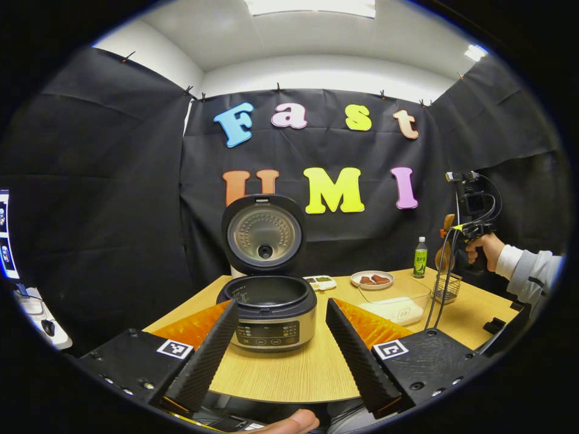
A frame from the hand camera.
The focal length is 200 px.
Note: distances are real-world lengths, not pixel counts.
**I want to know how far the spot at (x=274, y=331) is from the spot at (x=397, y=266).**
976 millimeters

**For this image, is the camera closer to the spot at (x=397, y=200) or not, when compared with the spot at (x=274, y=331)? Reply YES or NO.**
NO

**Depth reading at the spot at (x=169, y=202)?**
921 millimeters

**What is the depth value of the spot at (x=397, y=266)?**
1003 millimeters

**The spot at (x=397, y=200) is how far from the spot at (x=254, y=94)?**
1197 millimeters

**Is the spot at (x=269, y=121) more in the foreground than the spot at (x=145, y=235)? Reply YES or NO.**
NO

